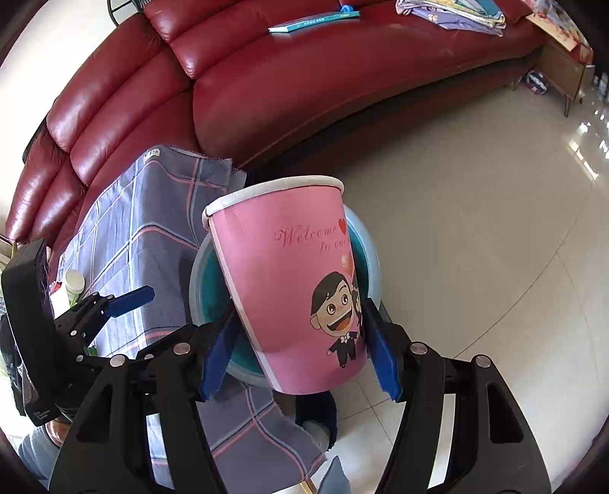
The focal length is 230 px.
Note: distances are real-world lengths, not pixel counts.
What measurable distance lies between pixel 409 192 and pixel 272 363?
2.340 ft

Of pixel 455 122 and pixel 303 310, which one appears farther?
pixel 455 122

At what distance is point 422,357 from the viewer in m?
0.064

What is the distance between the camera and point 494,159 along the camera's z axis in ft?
1.945

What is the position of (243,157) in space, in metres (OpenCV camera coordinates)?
(-0.118, -0.182, 0.448)

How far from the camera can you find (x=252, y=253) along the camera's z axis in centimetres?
8.0

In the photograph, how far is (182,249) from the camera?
1.069 feet

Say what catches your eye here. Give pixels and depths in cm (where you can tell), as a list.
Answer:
- white-capped bottle [74,283]
- pink paper cup [289,288]: 8.0 cm
- bin [371,262]: 21.9 cm

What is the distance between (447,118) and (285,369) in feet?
3.380

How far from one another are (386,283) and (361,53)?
0.600 m

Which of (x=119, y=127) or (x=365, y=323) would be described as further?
(x=119, y=127)

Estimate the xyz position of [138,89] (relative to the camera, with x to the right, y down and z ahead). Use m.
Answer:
(-0.647, -0.624, 0.603)

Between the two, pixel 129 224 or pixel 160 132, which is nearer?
pixel 129 224

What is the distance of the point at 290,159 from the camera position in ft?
1.736

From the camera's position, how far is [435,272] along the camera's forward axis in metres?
0.566

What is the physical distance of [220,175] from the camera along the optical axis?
0.442 m

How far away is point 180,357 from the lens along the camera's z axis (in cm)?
6.7

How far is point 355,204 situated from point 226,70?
613 mm
